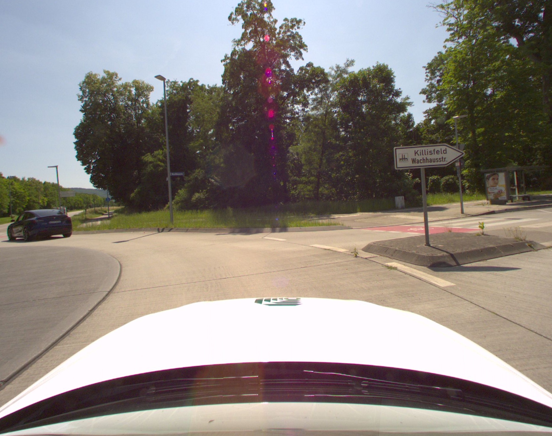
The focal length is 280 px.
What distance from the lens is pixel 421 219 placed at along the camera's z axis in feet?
47.1

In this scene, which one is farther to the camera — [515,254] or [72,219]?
[72,219]

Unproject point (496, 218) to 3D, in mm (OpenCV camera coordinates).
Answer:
(9784, -2, 12640)

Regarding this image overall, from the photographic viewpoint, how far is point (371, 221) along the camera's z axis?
14.4 m

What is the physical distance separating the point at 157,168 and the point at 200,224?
85.8 feet

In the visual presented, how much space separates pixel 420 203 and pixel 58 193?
27697mm

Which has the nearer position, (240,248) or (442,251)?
(442,251)

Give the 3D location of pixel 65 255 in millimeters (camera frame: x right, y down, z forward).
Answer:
(-6189, 1050, 8355)

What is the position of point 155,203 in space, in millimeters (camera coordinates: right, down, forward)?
(-15788, -1926, 36670)

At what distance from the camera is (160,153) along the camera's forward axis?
36830 millimetres

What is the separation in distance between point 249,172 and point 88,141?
89.7 ft

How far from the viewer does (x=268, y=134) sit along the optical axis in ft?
77.2

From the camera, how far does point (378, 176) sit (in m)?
22.7

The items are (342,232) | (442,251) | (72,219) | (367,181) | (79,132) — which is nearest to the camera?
(442,251)

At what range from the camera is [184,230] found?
14.7 meters

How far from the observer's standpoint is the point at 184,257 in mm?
7575

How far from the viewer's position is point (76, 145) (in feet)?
131

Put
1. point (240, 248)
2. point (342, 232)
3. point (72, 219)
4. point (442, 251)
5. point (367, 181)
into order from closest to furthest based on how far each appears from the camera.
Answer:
point (442, 251)
point (240, 248)
point (342, 232)
point (72, 219)
point (367, 181)

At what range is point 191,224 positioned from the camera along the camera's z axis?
15.1 metres

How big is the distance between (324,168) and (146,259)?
2399 centimetres

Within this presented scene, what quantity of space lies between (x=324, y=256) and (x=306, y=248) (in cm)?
119

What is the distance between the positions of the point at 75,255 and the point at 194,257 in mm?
3794

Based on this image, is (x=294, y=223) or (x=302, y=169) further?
(x=302, y=169)
